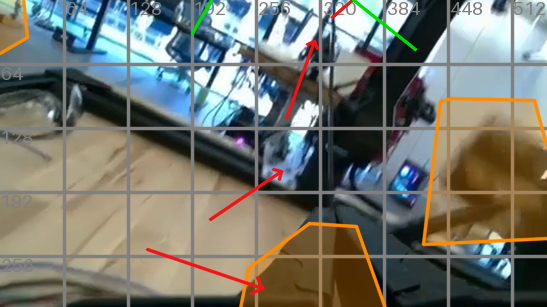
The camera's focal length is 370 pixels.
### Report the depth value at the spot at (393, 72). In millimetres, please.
446 mm

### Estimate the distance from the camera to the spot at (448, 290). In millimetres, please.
57 mm

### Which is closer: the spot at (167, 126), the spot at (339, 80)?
the spot at (167, 126)

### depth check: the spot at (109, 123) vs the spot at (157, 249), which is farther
the spot at (109, 123)

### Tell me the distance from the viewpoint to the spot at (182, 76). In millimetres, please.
4330 mm

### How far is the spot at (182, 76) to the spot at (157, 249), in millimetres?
4253 mm

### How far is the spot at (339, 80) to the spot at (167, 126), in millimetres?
1864 mm

